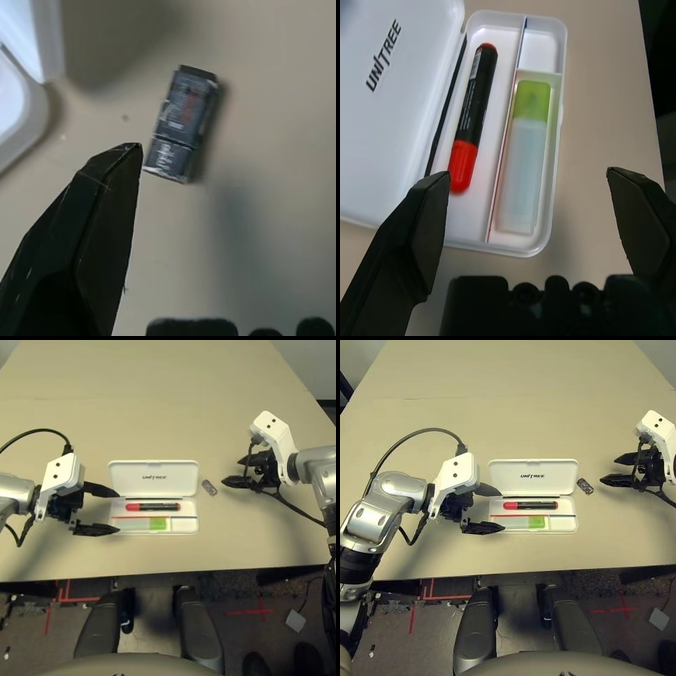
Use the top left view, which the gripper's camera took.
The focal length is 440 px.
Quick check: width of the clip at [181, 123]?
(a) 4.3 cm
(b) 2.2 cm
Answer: b
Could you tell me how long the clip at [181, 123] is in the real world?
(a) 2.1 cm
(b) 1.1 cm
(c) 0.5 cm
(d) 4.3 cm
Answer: d
